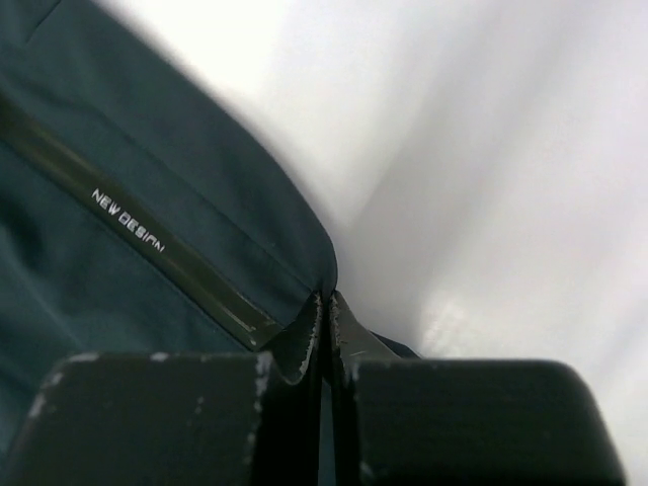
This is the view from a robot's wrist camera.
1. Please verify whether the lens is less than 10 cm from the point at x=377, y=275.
no
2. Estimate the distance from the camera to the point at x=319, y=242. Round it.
The estimated depth of the point at x=319, y=242 from the camera is 16 cm.
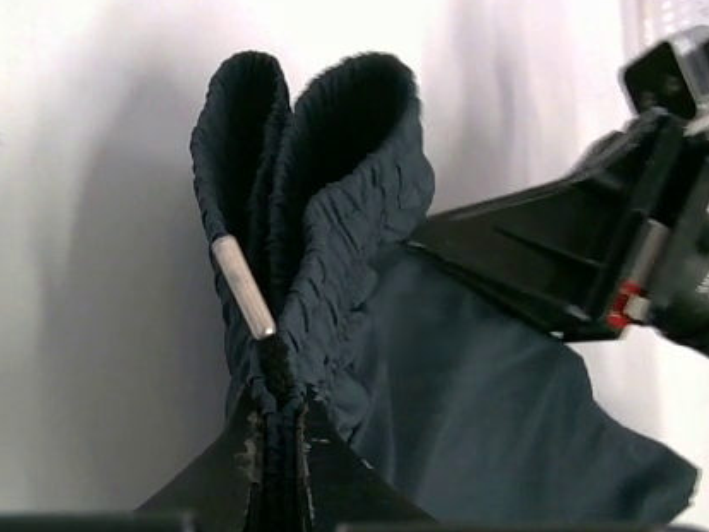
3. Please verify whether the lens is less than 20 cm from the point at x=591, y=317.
no
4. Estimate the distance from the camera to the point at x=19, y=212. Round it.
The estimated depth of the point at x=19, y=212 from the camera is 18 cm.
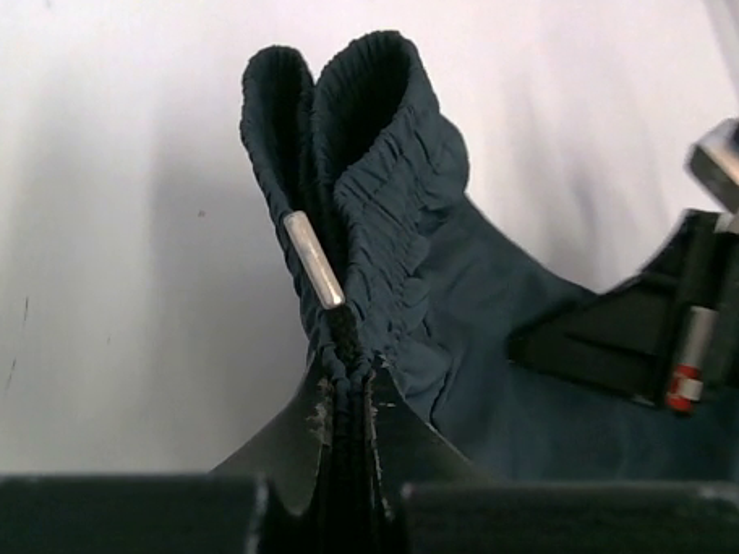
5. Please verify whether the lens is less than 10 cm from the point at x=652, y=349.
no
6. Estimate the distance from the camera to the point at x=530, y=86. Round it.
The estimated depth of the point at x=530, y=86 from the camera is 45 cm.
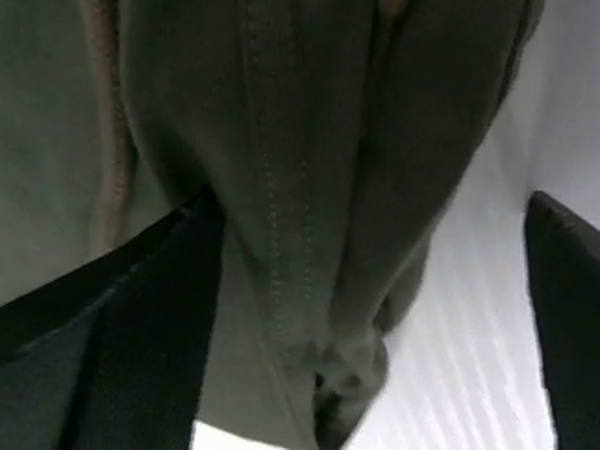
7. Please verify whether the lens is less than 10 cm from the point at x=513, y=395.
no
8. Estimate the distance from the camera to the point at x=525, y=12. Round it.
The estimated depth of the point at x=525, y=12 from the camera is 12 cm.
